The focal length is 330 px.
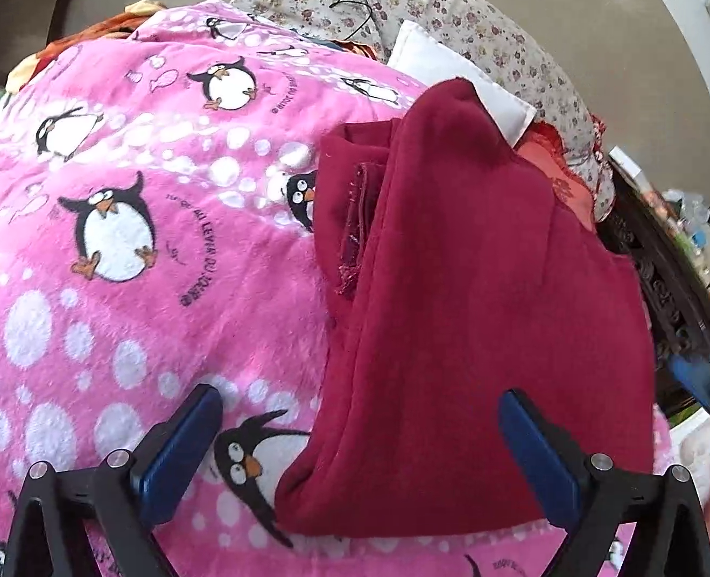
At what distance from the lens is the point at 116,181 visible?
11.1 cm

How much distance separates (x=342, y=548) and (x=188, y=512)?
6.1 cm

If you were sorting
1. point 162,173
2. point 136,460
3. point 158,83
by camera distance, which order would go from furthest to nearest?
point 158,83
point 162,173
point 136,460

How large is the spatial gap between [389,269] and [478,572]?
162mm

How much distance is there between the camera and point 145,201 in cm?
11.4

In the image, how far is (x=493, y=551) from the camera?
0.128 metres

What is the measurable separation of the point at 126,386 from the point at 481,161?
9.20 inches

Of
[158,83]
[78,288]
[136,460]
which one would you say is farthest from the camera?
[158,83]

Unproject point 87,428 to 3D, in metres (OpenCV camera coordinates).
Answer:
(-0.081, 0.041, 0.069)

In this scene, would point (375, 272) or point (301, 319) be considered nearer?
point (375, 272)

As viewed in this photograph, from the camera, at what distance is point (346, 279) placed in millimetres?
128

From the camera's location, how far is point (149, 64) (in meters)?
0.160

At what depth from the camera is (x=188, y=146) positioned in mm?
152

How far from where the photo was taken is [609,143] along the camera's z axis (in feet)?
3.593

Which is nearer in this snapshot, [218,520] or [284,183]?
[218,520]

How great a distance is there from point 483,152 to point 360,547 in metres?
0.241

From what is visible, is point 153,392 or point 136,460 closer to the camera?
point 136,460

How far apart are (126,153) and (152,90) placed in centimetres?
6.5

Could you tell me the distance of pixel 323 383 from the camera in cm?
13.0

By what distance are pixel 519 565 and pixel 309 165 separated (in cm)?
26.8

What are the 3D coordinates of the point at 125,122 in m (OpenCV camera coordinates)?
(-0.139, -0.102, 0.148)

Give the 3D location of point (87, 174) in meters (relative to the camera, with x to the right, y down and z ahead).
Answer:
(-0.121, -0.053, 0.107)

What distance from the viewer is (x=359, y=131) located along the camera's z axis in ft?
0.586
